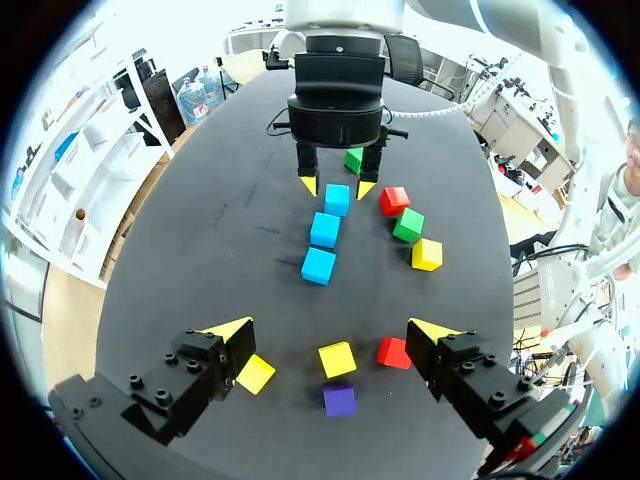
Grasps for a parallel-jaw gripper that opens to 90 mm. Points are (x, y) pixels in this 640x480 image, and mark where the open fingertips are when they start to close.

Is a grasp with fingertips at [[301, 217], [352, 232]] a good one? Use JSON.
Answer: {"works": true}

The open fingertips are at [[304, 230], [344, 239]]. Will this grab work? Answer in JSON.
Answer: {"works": true}

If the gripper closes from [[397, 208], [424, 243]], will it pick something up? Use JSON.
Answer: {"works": false, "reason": "blocked"}

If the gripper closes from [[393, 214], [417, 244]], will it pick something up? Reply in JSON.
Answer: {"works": false, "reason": "blocked"}

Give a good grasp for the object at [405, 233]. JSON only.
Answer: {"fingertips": [[387, 224], [421, 233]]}

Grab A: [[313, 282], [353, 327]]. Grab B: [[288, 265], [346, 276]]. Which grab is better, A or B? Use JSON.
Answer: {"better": "B", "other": "finger_hits_object"}

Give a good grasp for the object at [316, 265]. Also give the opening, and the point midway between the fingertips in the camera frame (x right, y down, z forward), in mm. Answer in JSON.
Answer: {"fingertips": [[296, 263], [339, 276]], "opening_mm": 52, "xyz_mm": [-14, 30, 244]}

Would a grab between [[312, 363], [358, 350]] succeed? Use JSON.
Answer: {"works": true}

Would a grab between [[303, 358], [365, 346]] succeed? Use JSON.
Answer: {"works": true}

